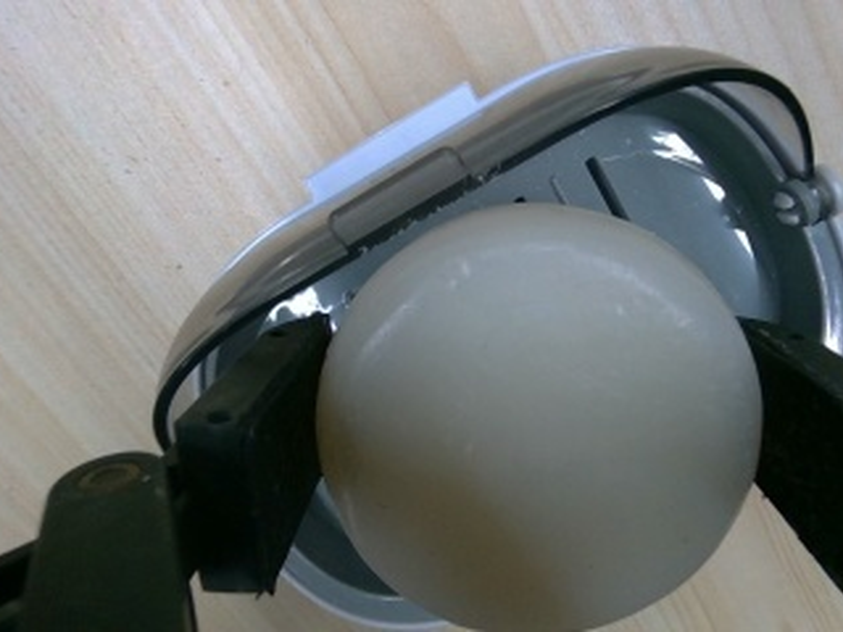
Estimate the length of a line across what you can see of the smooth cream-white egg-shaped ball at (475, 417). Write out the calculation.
Physical span ≈ 6.2 cm
Edges: (320, 417), (760, 417)
Span in pixels = 760 − 320 = 440 px
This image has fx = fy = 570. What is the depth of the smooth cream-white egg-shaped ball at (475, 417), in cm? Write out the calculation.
Distance = focal length × physical span ÷ span in pixels = 570 × 6.2 ÷ 440 = 8.0 cm
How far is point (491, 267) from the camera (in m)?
0.07
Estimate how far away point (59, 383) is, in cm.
15.3
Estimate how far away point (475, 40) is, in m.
0.13
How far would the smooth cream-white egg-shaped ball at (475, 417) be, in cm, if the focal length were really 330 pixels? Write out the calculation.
Distance = focal length × physical span ÷ span in pixels = 330 × 6.2 ÷ 440 = 4.7 cm
